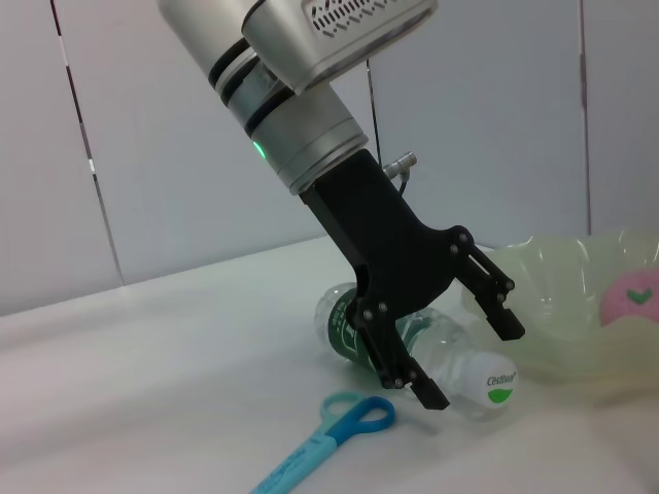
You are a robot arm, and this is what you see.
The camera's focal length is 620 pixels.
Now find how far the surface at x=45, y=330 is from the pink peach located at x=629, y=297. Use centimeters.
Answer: 58 cm.
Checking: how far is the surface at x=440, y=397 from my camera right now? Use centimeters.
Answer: 35 cm.
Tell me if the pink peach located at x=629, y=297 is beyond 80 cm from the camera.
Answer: No.
